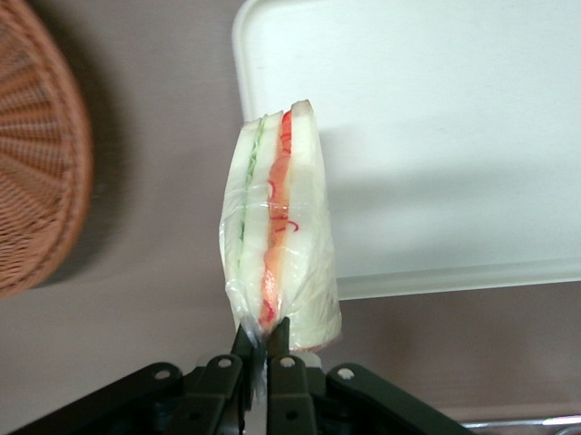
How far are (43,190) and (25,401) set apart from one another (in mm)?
269

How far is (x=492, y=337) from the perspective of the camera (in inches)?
13.74

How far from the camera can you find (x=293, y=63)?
28.4 cm

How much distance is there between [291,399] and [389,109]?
255mm

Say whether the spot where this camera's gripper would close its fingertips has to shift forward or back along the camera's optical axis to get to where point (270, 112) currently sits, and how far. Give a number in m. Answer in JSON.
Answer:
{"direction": "forward", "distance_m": 0.132}

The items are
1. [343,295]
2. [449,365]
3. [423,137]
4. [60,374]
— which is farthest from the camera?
[60,374]

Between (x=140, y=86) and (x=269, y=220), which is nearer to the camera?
(x=269, y=220)

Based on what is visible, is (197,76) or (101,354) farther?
(101,354)

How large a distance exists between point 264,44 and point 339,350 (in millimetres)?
296

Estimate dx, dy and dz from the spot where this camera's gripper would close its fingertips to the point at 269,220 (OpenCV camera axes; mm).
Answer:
(1, -53, 4)

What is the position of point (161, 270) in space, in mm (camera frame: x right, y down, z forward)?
(-130, 48, 347)

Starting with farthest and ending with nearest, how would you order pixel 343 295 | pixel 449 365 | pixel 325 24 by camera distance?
pixel 449 365, pixel 343 295, pixel 325 24

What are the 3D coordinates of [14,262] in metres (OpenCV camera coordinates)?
(-0.251, 0.036, 0.315)

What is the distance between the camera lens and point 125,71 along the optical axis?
0.961 feet

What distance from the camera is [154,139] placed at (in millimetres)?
309

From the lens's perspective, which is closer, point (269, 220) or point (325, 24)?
point (269, 220)

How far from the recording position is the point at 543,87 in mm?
281

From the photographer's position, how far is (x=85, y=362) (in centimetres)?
38.6

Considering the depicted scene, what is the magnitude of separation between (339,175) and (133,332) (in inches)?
10.59

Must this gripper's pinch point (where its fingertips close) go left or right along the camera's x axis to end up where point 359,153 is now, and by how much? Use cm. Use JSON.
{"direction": "right", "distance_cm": 6.9}

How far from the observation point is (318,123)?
0.970ft

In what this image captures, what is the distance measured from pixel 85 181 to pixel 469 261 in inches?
13.09

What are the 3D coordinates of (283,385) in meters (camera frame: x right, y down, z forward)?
(-0.003, 0.047, 0.102)

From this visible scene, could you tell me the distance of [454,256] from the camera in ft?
1.07

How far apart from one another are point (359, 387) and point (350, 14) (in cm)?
27.1

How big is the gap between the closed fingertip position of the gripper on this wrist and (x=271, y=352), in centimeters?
3.7

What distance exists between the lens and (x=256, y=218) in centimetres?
17.0
